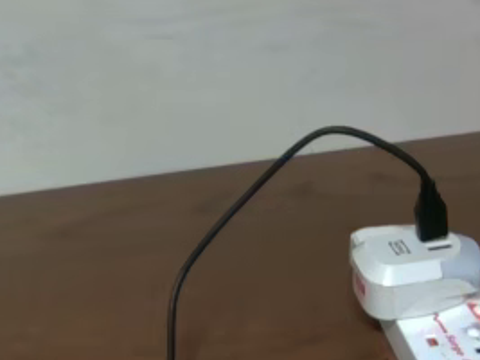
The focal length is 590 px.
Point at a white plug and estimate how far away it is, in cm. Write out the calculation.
Location: (417, 276)
Edges: (415, 227), (422, 313)
Span in pixels = sqrt((422 - 415)^2 + (313 - 227)^2) = 86 px
Real span: about 5.0 cm
Distance = focal length * real span / span in pixels = 590 * 5.0 / 86 = 34.3 cm
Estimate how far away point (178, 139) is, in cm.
60.6
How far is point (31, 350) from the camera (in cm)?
40.5
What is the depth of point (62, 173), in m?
0.628
